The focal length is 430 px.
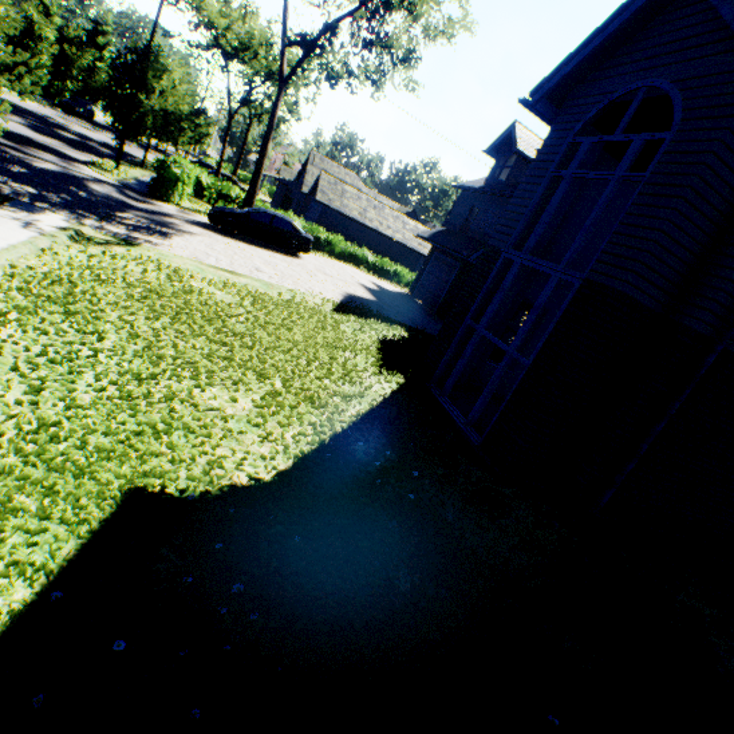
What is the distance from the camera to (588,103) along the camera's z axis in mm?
8364

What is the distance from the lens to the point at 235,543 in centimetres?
443

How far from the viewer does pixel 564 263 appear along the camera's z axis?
764cm

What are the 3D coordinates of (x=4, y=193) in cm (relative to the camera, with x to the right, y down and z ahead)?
(-983, -472, 1173)

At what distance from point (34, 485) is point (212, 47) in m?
40.7

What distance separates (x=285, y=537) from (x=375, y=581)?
1028mm

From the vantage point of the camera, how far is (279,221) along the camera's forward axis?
2031 cm

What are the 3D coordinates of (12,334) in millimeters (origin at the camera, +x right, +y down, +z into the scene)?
(-5153, -481, 6329)

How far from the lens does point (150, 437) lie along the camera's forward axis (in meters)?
5.54

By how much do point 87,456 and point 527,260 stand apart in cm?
799

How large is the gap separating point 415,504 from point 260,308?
289 inches

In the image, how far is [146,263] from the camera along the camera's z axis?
11.5 meters

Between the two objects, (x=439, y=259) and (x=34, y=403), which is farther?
(x=439, y=259)

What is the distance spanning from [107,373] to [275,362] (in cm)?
300

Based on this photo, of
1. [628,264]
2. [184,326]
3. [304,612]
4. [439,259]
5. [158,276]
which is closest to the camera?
[304,612]

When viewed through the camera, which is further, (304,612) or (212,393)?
(212,393)

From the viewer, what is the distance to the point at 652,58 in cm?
726

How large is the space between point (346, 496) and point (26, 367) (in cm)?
466

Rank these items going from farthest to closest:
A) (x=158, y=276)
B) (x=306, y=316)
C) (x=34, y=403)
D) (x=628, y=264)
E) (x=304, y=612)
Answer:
1. (x=306, y=316)
2. (x=158, y=276)
3. (x=628, y=264)
4. (x=34, y=403)
5. (x=304, y=612)

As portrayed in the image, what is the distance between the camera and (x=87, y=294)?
28.6ft

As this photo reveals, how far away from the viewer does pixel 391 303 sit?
64.3ft

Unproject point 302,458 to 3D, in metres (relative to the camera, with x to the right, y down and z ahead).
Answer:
(-0.90, 1.27, 6.01)
